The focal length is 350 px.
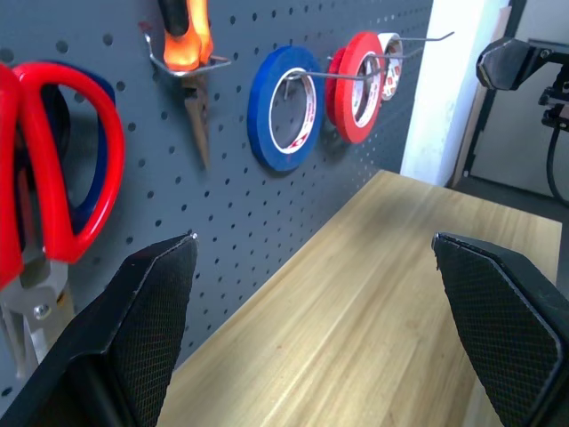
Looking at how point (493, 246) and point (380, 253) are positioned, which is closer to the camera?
point (493, 246)

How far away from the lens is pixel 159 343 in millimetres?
72

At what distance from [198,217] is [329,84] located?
19.3 cm

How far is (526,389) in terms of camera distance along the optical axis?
2.52 inches

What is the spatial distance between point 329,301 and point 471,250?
29.6cm

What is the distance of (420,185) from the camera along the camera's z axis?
22.86 inches

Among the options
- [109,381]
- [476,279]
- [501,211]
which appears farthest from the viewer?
[501,211]

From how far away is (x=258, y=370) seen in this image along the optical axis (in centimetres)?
30.7

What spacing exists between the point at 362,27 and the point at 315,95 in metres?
0.128

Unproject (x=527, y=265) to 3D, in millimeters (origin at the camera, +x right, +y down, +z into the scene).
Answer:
(52, 11, 74)

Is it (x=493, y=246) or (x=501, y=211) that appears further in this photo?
(x=501, y=211)

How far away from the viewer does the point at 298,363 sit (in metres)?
0.312

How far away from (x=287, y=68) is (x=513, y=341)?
266mm

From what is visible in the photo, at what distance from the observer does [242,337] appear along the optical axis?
0.336 m

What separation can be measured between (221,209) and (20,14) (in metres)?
0.181

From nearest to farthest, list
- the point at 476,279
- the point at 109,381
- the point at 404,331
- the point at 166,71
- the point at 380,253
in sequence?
the point at 109,381, the point at 476,279, the point at 166,71, the point at 404,331, the point at 380,253

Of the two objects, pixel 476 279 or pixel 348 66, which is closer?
pixel 476 279

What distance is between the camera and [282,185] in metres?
0.365

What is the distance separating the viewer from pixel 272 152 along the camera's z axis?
308 millimetres

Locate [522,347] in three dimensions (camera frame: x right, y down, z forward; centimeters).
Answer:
(4.6, 2.5, 6.5)

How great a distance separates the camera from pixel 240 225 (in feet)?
1.077

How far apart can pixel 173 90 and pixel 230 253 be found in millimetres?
165

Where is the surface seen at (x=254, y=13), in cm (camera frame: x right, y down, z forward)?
(-2.0, -14.6, 25.2)
